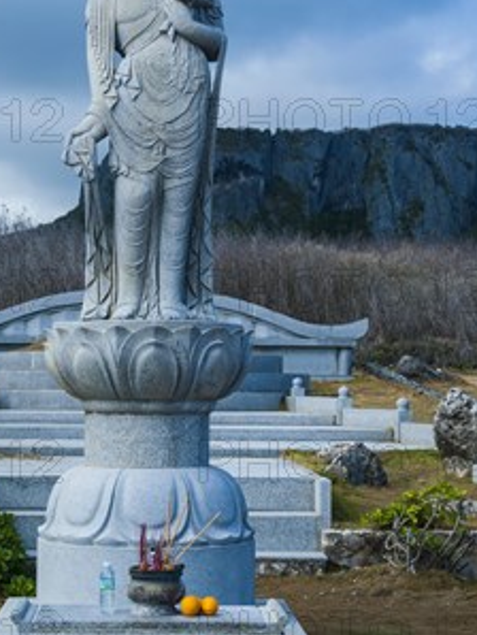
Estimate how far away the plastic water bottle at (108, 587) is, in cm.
541.6
